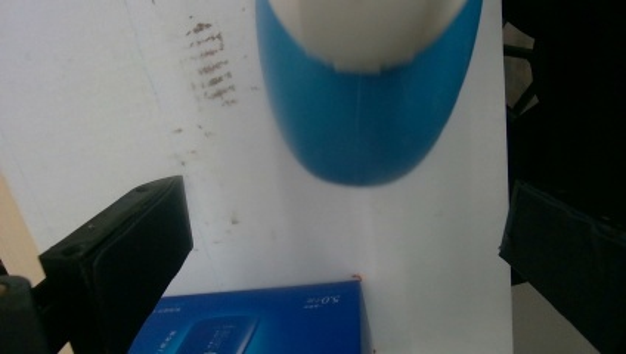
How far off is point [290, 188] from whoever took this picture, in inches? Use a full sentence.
From where the picture was taken, point [290, 188] is about 12.0 in away.
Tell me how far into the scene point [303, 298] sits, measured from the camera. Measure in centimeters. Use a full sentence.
The estimated depth of point [303, 298] from the camera is 31.1 cm.
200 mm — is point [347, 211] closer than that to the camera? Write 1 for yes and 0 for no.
0
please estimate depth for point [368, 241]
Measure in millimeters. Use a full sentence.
The z-distance from the camera to point [368, 241] is 312 mm.
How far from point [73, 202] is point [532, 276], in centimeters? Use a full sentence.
Measured in 3D, the distance from point [532, 276] to point [73, 202] is 40.6 cm.
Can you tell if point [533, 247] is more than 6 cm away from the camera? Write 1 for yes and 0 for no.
1
